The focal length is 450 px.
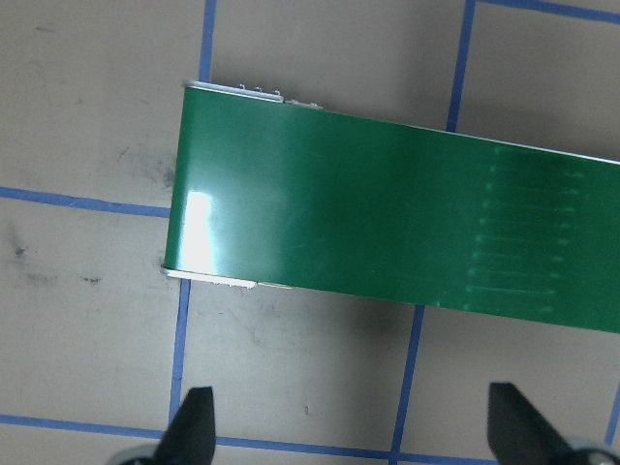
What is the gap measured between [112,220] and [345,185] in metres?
0.234

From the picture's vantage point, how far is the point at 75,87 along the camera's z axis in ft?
1.376

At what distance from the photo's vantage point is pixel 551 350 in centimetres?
48.3

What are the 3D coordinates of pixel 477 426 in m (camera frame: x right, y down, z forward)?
(0.178, 0.217, 0.492)

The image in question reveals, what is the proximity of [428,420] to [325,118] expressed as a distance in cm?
34.3

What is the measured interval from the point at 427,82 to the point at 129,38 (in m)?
0.285

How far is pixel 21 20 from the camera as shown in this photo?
40.9 centimetres

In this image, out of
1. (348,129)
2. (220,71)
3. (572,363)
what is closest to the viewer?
(348,129)

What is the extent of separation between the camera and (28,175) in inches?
16.88

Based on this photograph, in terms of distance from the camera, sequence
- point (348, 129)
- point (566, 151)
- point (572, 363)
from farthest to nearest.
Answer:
point (572, 363) → point (566, 151) → point (348, 129)

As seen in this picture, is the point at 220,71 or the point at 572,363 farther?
the point at 572,363

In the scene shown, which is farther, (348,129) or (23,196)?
(23,196)

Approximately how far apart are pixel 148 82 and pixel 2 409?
36.8 cm

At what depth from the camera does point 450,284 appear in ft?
1.279

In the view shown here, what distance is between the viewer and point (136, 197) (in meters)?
0.437

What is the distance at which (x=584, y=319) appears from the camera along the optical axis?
15.84 inches

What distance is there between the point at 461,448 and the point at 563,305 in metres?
0.207

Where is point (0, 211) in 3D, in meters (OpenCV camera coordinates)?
(-0.306, -0.018, 0.432)

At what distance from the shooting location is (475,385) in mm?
484

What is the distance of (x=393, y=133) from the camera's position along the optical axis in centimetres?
37.4

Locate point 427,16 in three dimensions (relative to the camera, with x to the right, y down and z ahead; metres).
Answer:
(0.107, -0.203, 0.427)

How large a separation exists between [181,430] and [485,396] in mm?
450
